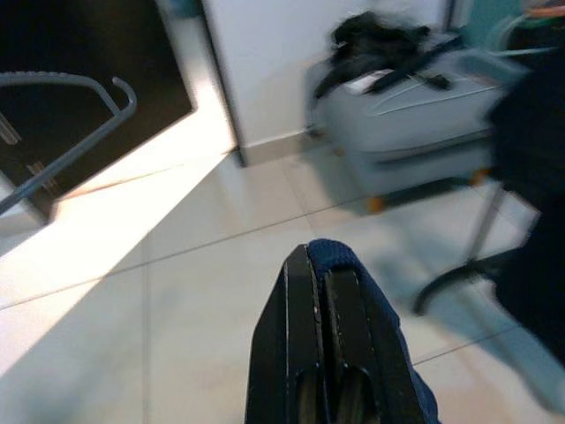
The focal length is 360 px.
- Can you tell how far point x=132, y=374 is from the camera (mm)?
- About 859 millimetres
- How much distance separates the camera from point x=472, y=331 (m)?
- About 0.839 metres
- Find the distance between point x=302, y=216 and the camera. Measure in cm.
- About 113.1 centimetres
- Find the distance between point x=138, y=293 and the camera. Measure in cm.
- About 100.8 centimetres
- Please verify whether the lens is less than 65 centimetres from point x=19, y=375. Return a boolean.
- False
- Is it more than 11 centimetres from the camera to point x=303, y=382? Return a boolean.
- False
